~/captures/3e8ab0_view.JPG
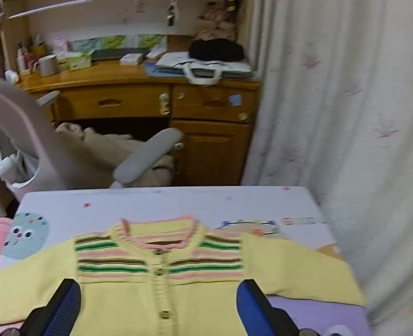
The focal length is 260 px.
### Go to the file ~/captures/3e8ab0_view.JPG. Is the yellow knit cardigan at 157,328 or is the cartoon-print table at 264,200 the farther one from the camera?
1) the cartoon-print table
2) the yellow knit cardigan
1)

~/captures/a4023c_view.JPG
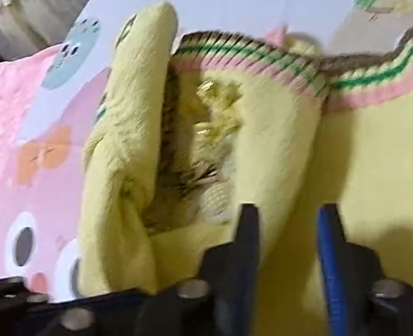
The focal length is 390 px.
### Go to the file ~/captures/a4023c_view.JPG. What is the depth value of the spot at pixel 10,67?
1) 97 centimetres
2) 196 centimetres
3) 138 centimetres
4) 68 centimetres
1)

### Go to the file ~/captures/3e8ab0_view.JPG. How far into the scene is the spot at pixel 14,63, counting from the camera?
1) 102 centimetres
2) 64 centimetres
1)

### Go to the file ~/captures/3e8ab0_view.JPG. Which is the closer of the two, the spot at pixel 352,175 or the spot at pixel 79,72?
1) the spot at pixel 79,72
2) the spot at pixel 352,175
2)

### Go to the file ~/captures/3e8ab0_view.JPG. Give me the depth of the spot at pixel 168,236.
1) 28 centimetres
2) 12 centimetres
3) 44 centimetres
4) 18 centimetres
3)

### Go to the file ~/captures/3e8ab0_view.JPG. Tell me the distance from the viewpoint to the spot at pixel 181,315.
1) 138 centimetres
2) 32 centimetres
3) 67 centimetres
2)

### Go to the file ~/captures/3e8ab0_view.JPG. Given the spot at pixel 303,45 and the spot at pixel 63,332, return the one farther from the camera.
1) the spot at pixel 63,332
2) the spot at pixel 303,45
2)

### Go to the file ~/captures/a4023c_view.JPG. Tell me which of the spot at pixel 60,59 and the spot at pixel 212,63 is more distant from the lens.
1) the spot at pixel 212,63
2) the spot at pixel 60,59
2)

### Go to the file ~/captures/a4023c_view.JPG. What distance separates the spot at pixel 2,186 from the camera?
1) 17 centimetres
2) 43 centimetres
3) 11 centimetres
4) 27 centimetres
2)

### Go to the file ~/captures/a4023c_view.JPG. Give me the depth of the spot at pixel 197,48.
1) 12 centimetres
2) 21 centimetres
2)

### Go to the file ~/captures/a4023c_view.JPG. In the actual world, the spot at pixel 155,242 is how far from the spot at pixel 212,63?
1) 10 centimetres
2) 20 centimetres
1)

